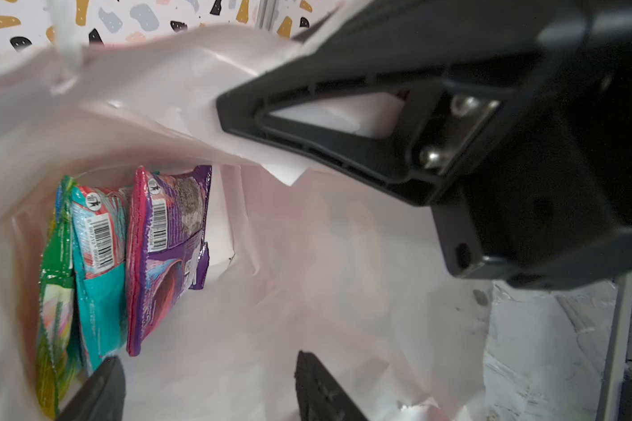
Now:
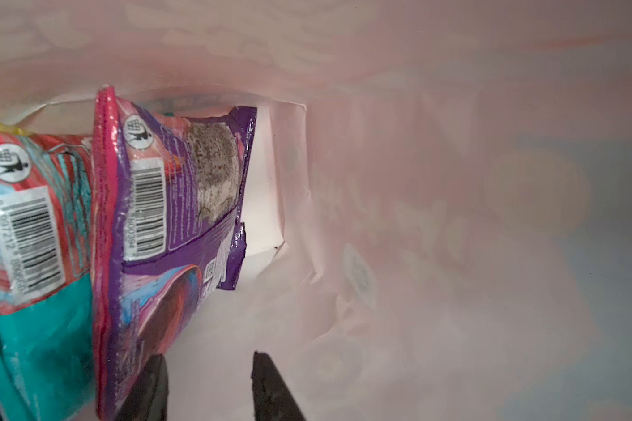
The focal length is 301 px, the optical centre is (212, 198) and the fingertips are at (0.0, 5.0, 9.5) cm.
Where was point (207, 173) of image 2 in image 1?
[185, 206]
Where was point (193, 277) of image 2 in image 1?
[180, 267]
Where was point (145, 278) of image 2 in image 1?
[157, 262]
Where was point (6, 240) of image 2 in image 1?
[91, 239]
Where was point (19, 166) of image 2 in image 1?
[97, 203]
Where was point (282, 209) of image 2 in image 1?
[232, 231]
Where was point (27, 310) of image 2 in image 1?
[99, 277]
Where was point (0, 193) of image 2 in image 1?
[89, 216]
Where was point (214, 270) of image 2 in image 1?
[190, 268]
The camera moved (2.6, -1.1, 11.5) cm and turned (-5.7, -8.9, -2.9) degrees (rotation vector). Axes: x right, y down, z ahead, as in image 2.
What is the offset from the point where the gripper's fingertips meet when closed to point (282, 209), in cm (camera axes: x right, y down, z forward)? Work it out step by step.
In image 1: (232, 231)
Lens distortion: small, but non-square pixels can throw off triangulation
Estimated depth ≈ 26.5 cm
Right of the camera = (x - centre x) × depth / focal length = (282 - 212) × 26.5 / 301 = 6.2 cm
Down from the camera = (y - centre y) × depth / focal length = (209 - 198) × 26.5 / 301 = 1.0 cm
From the fingertips = (right, down, depth) - fingertips = (6.2, 1.0, 26.5) - (0.0, 5.0, 9.5) = (6.2, -4.0, 17.0) cm
Between the fingers? no
